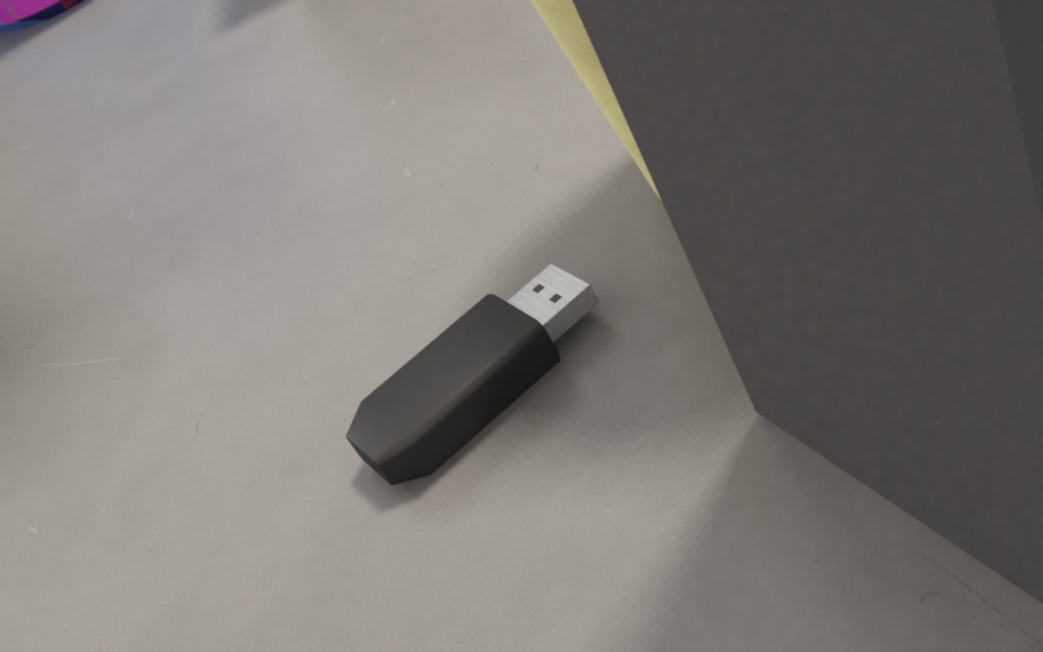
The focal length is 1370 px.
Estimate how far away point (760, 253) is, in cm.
16.6
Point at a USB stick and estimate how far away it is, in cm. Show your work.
Position in the image: (467, 376)
Edge pixels: (367, 463), (578, 278)
Span in pixels = √((578 − 367)² + (463 − 278)²) = 281 px
Real span ≈ 4.9 cm
Depth = focal length × real span / span in pixels = 1370 × 4.9 / 281 = 23.9 cm
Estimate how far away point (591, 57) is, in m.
0.223
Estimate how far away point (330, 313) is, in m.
0.276
